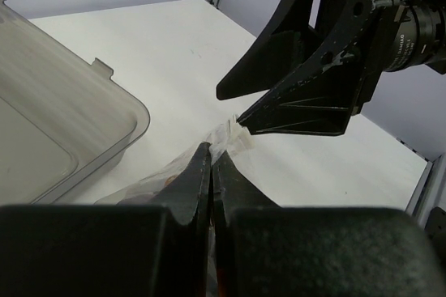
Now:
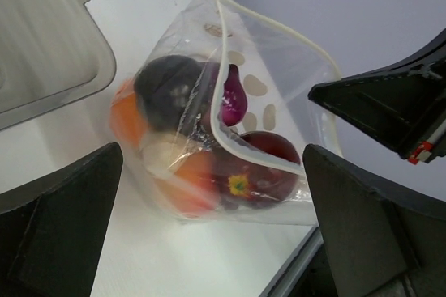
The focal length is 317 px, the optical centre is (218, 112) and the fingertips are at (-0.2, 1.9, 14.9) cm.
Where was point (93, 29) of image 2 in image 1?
[123, 93]
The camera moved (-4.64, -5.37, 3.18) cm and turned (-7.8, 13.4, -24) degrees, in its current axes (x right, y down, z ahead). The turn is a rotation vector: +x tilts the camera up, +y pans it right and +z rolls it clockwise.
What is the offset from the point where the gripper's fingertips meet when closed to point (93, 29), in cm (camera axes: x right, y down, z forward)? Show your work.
Match in image 1: (123, 93)
Lens distortion: small
With the camera's turn undone = (123, 93) rotated by (7.8, -13.4, 24) degrees = (61, -13)
Disparity in y = -13 - 29 = -42 px
Pixels from centre = -13 - 112 = -125 px
Depth = (focal length * move down - pixels from centre * move ahead) / disparity = (317 * (-5.37) - (-125) * 3.18) / (-42) = (-1702.29 - (-397.5)) / (-42) = -1304.79 / (-42) = 31.1 cm
Right of the camera = (x - centre x) * depth / focal length = (93 - 218) * 31.1 / 317 = -12.3 cm
Down from the camera = (y - centre y) * depth / focal length = (29 - 112) * 31.1 / 317 = -8.1 cm
From the fingertips = (right, down, depth) - fingertips = (-12.3, -8.1, 31.1) - (-0.2, 1.9, 14.9) = (-12.1, -10.0, 16.2) cm
Between the fingers? no
